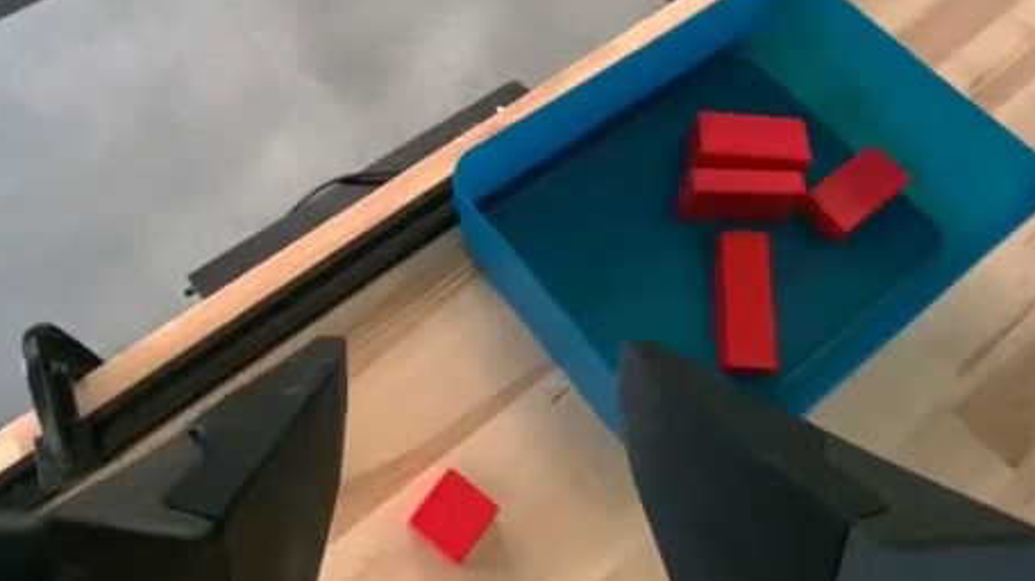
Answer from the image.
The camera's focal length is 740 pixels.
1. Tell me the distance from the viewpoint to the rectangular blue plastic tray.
Its depth is about 0.406 m.
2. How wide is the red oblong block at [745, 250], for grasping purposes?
Probably around 0.029 m.
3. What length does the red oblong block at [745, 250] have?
Around 0.076 m, longest side.
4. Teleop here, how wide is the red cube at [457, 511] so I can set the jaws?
0.028 m wide.
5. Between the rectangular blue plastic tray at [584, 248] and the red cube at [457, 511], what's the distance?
Straight line: 0.161 m.
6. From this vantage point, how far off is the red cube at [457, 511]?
It's 0.320 m away.
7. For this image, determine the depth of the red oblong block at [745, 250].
Roughly 0.390 m.
